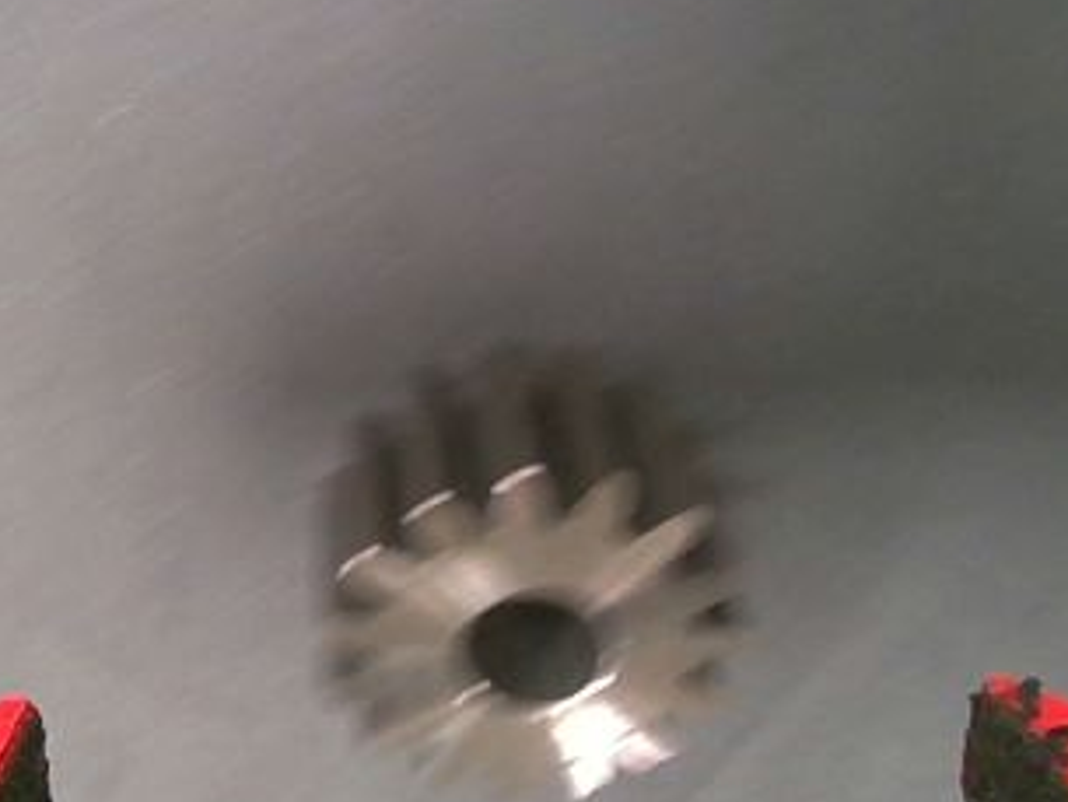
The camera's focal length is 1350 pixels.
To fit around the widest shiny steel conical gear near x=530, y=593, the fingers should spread 3.8 centimeters.
